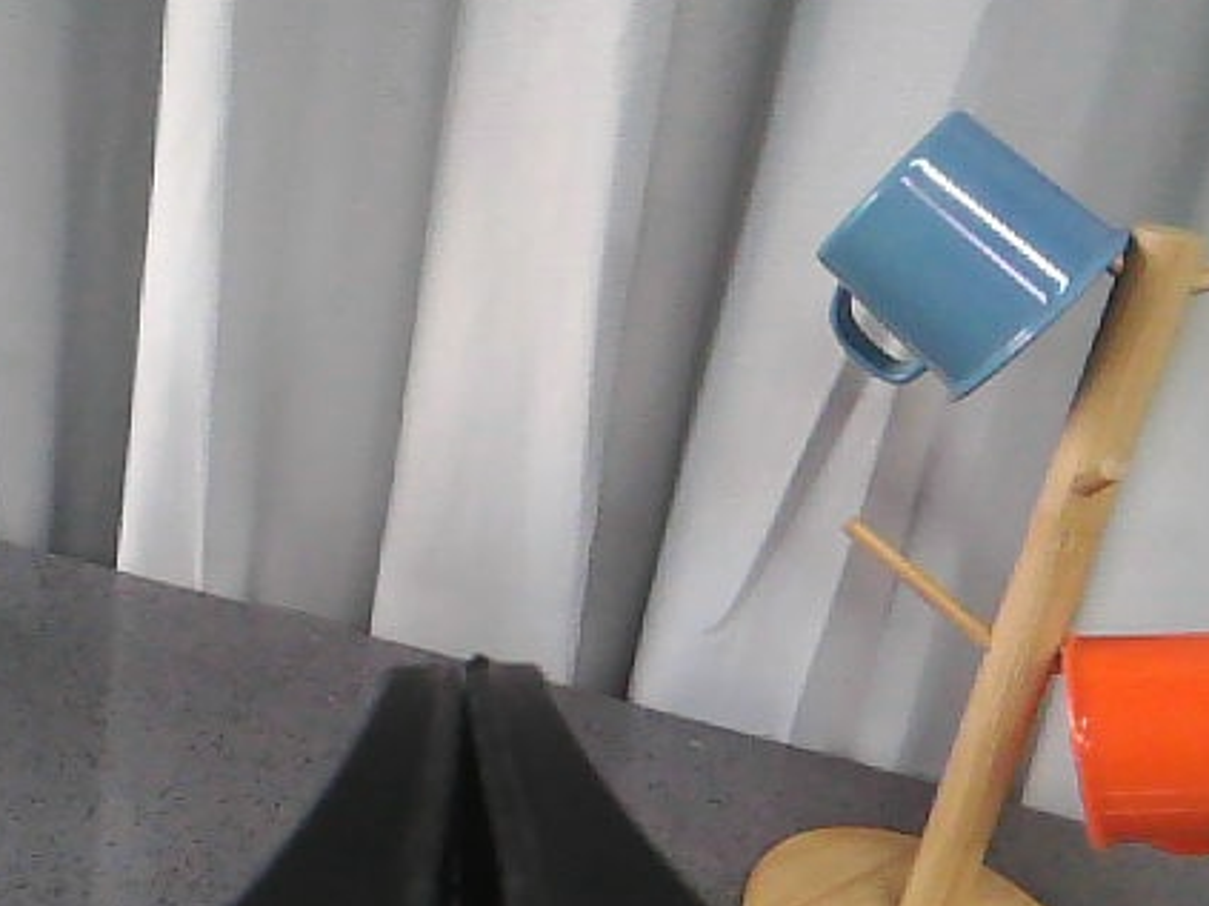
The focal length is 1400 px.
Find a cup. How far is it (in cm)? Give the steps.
Pixel: (964, 252)
Edges: (877, 185), (1031, 339)
Apparent size = √((1031 − 877)² + (339 − 185)²) = 218 px
Actual size ≈ 6.6 cm
Depth = focal length × actual size ÷ apparent size = 1400 × 6.6 ÷ 218 = 42.4 cm
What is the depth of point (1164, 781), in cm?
45.4
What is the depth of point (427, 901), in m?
0.09
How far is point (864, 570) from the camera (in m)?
0.63
